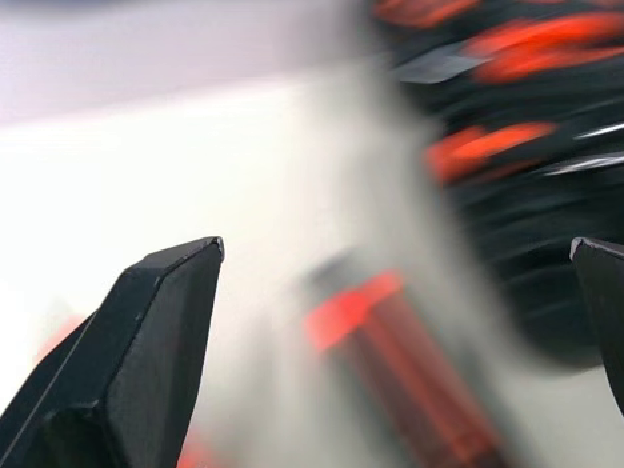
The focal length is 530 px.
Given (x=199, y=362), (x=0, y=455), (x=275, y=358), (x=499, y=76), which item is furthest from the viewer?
(x=499, y=76)

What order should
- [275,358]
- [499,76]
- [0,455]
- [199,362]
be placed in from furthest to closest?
[499,76] > [275,358] > [199,362] > [0,455]

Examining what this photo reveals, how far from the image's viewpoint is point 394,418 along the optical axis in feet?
0.584

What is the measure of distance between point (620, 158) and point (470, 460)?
16.4cm

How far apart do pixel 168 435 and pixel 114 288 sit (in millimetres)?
23

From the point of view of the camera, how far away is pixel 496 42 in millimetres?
289

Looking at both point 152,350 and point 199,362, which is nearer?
point 152,350

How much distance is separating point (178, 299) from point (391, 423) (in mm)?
120

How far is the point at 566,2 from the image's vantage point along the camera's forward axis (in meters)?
0.309

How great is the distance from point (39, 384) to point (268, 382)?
0.132m

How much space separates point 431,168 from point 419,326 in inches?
3.29

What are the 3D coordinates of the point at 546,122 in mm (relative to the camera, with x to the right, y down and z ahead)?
(114, -55, 248)

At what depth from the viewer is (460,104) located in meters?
0.259

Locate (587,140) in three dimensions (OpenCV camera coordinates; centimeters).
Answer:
(13.3, -4.5, 24.3)

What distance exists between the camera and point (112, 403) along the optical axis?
6.3 cm

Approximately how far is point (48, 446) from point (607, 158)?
253 millimetres

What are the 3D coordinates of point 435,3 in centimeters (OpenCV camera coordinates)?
(7.6, -14.3, 31.7)

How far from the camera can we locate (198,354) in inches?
3.63

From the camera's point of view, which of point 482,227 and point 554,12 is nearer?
point 482,227

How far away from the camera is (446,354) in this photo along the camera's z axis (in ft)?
0.634

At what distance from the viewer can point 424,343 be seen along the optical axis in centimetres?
19.1

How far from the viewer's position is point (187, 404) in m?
0.087
